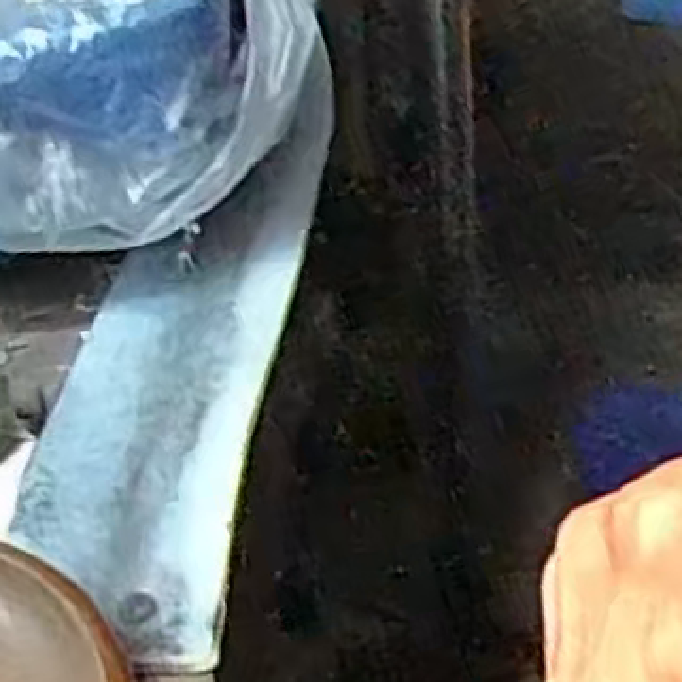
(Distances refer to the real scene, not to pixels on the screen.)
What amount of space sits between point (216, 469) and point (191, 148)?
3.75 inches

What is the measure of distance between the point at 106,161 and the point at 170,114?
0.068 feet

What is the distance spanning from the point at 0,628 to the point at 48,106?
5.42 inches

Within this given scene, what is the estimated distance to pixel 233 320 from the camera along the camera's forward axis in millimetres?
343

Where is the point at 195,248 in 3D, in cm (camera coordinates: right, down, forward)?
(-4.1, -2.6, 36.7)

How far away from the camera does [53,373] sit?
344 millimetres

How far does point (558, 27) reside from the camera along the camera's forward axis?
2121mm

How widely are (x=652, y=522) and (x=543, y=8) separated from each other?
6.606ft

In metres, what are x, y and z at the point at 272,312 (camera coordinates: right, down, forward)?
(-0.018, -0.008, 0.345)

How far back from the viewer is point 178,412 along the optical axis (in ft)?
1.024

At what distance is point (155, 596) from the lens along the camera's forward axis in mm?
271

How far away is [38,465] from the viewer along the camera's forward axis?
11.81 inches

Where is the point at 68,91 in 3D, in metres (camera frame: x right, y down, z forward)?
(-0.068, -0.063, 0.324)

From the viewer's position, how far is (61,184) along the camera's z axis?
335 millimetres

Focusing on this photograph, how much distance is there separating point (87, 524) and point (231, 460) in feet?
0.115

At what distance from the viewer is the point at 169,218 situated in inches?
13.63

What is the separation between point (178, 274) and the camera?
36.3 cm

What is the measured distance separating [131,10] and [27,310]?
3.72 inches
